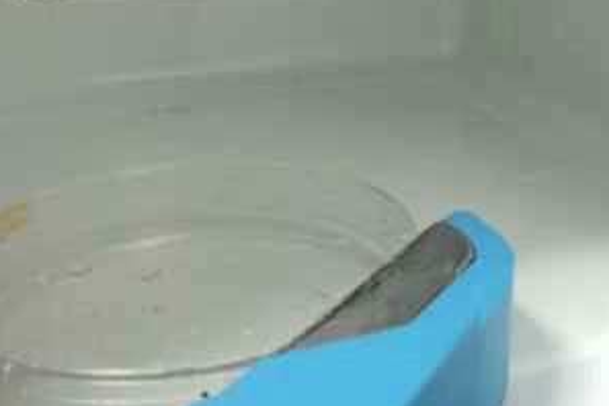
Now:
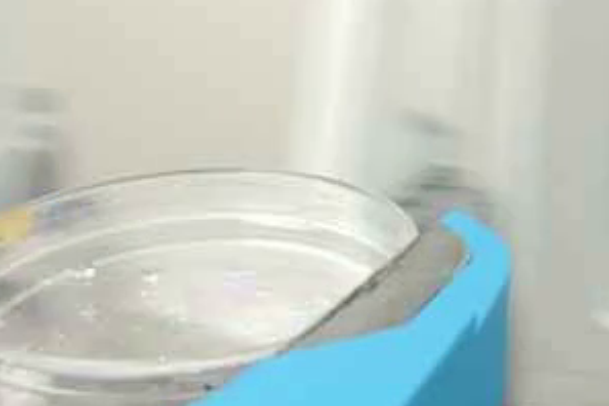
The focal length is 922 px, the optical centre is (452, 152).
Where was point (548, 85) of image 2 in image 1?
out of view
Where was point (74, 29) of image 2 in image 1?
out of view
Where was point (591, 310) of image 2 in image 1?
out of view
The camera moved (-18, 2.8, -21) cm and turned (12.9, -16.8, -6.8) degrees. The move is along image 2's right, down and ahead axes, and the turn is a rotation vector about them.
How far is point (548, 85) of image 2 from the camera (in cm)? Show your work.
Same point in image 1: out of view, so can't triangulate
Depth by eye ≈ 31.3 cm
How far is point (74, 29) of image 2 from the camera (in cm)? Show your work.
Same point in image 1: out of view, so can't triangulate
Depth by eye ≈ 91.0 cm
